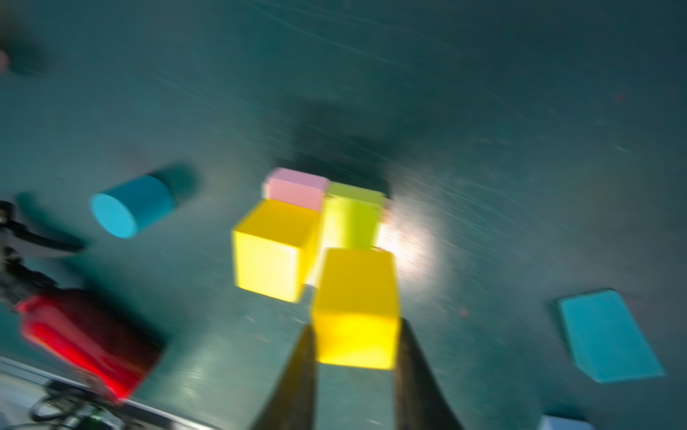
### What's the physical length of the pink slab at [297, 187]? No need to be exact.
3 cm.

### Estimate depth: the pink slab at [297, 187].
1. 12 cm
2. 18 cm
1

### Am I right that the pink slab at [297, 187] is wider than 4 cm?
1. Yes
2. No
2

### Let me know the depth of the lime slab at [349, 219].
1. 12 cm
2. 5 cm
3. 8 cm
1

